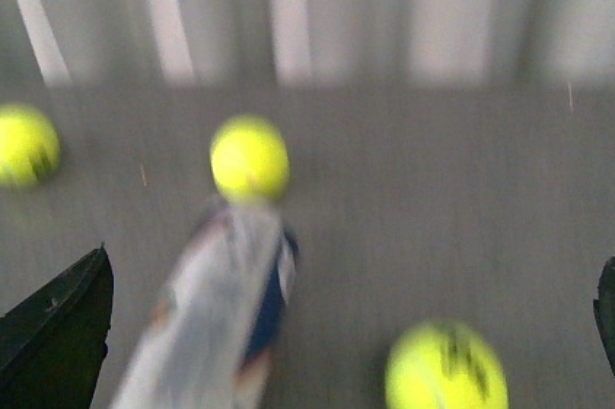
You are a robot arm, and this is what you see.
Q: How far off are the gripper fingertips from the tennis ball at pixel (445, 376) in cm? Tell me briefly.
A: Approximately 25 cm.
